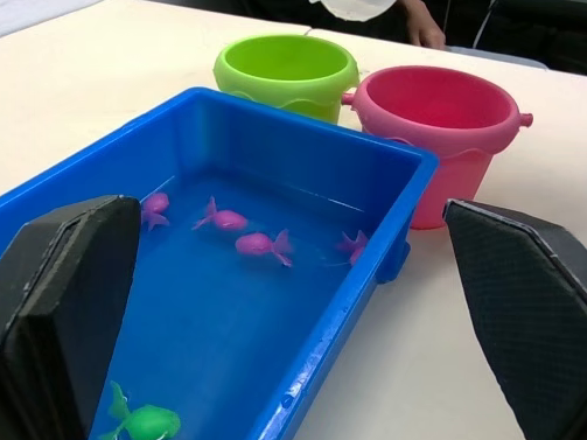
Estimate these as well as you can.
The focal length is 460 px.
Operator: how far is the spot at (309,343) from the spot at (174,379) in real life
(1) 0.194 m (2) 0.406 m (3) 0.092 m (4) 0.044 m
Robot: 3
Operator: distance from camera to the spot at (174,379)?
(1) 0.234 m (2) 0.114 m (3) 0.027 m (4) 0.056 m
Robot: 1
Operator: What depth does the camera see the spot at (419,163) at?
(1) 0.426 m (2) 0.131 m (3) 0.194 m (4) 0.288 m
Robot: 4
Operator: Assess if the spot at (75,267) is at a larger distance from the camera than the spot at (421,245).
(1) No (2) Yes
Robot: 1
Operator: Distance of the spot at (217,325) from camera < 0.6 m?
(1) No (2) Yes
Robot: 2
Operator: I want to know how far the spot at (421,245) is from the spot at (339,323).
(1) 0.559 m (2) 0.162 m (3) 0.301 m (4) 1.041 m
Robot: 2
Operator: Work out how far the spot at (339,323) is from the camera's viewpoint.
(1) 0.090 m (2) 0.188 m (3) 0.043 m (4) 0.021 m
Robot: 2
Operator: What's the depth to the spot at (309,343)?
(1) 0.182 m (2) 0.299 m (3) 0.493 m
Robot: 1
